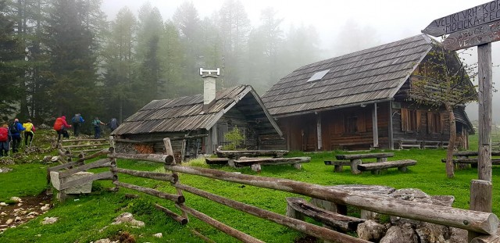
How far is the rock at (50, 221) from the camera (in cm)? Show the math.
Edge pixels: (42, 221), (57, 220)
Actual span: about 33.6 cm
Apparent span = sqrt((57 - 42)^2 + (221 - 220)^2) = 15 px
Focal length: about 350 px
Distance from the camera = focal length * actual span / apparent span = 350 * 33.6 / 15 = 784.0 cm
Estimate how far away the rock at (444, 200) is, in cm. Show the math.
Edge pixels: (431, 198), (454, 199)
Actual span: about 30.7 cm
Apparent span = sqrt((454 - 431)^2 + (199 - 198)^2) = 23 px
Distance from the camera = focal length * actual span / apparent span = 350 * 30.7 / 23 = 467.2 cm
